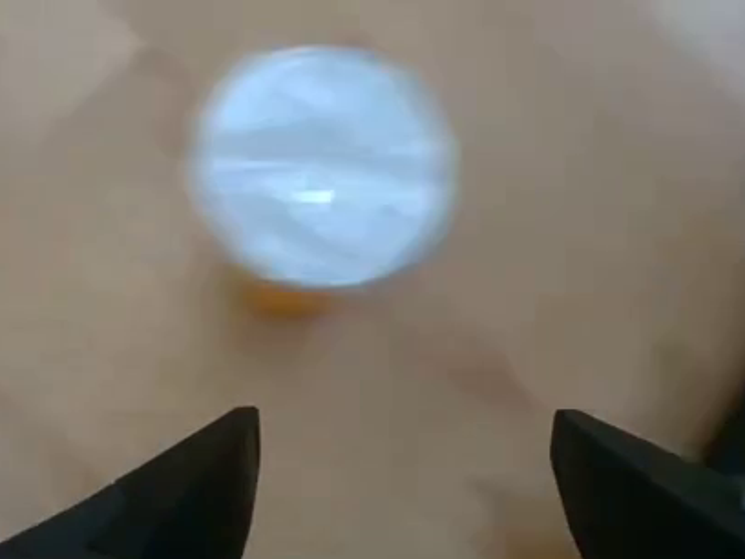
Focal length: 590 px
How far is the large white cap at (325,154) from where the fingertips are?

5 centimetres

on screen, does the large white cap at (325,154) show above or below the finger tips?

above

